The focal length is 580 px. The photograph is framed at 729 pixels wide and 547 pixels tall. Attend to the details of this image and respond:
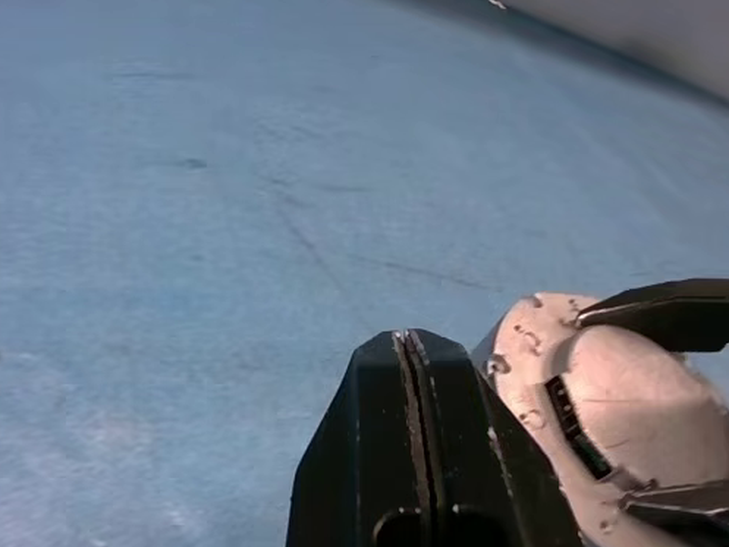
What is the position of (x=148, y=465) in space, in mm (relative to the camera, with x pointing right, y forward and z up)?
(-71, 187, -63)

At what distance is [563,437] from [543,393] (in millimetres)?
14

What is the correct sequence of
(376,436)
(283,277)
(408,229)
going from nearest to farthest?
1. (376,436)
2. (283,277)
3. (408,229)

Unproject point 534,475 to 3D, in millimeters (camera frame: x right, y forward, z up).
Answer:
(20, 67, -23)

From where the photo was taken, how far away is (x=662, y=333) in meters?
0.204

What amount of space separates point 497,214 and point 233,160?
173mm

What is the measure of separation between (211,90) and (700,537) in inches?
11.65

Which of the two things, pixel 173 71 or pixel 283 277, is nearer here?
pixel 283 277

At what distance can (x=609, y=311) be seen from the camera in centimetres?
19.6

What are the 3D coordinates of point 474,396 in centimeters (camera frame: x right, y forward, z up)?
(1.4, 7.6, -1.6)

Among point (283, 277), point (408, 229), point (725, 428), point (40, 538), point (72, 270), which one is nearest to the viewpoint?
point (40, 538)

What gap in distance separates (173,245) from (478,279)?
160mm

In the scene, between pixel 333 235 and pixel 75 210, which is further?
pixel 333 235

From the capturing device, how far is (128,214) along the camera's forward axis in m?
0.246

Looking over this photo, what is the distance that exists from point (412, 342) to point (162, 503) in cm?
13.2

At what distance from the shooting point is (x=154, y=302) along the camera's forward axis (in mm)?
225

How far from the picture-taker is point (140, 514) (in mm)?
177

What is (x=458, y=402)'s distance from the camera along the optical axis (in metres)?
0.074

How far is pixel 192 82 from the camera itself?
12.54 inches

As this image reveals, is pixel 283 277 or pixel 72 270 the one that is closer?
pixel 72 270

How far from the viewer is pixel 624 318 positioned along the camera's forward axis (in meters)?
0.197

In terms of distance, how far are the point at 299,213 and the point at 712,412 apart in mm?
188

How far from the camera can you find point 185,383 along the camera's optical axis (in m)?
0.210
